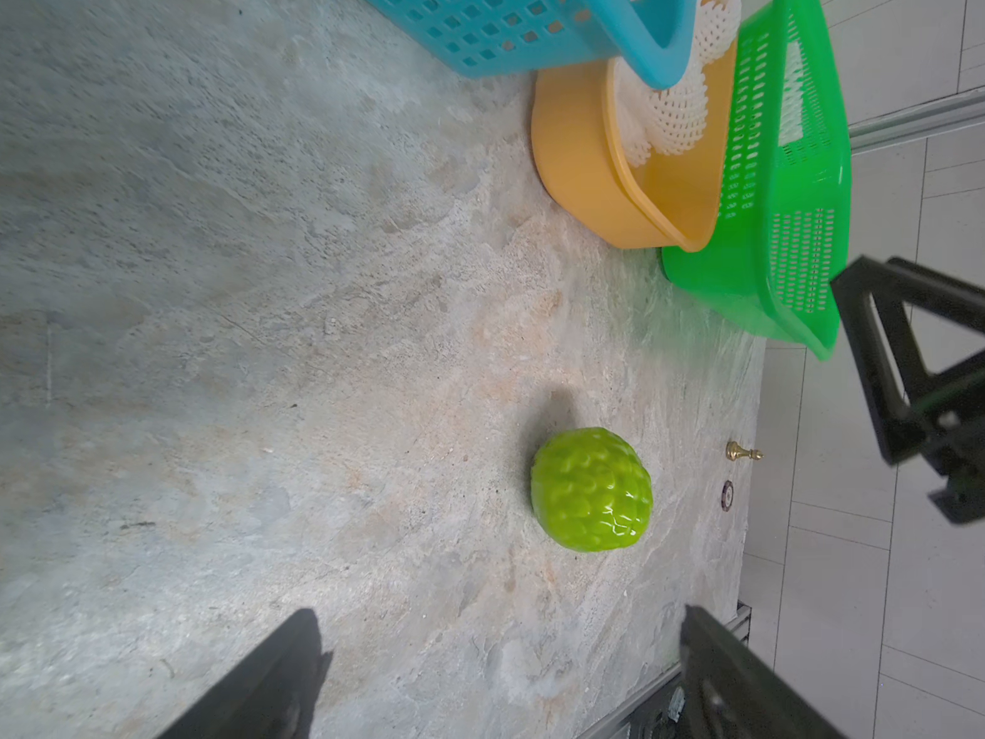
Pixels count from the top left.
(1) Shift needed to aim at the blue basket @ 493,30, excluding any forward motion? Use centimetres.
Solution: 0.4 centimeters left and 13.1 centimeters up.
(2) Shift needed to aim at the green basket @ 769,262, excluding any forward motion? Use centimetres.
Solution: 19.4 centimeters right and 2.3 centimeters up.
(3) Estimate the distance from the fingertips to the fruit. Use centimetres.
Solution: 15.1 centimeters.
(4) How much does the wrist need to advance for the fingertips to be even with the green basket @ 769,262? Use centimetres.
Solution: 24.7 centimeters.
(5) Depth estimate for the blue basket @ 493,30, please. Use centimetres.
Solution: 17.4 centimeters.
